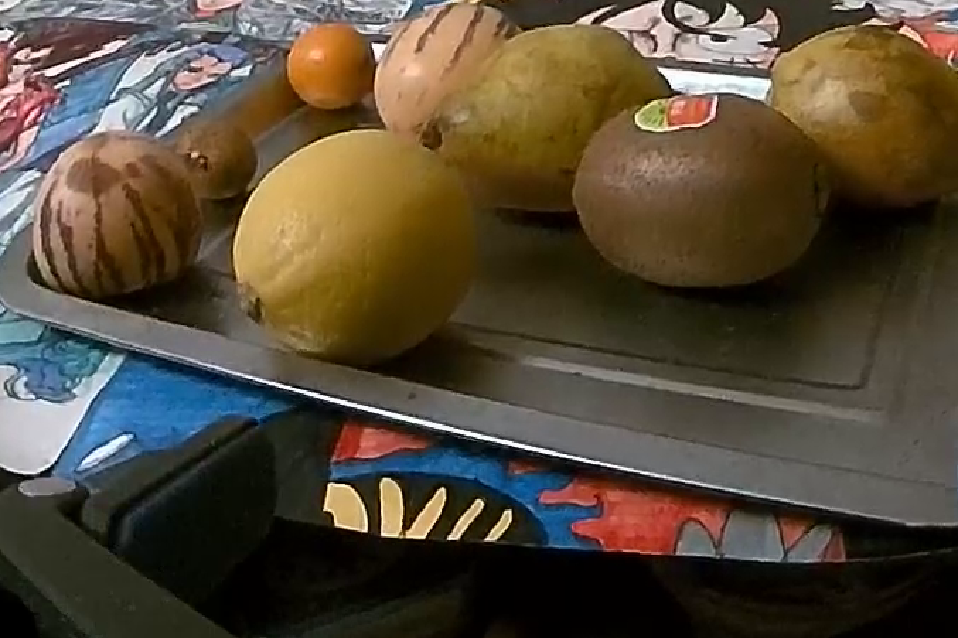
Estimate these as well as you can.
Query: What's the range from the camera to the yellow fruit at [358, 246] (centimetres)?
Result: 23.0 centimetres from the camera.
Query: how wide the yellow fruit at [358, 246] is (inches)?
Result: Close to 2.2 inches.
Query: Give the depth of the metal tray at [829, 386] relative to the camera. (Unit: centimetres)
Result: I'd estimate 24.6 centimetres.
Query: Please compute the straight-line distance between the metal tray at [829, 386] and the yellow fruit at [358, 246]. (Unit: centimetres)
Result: It's about 11.5 centimetres.
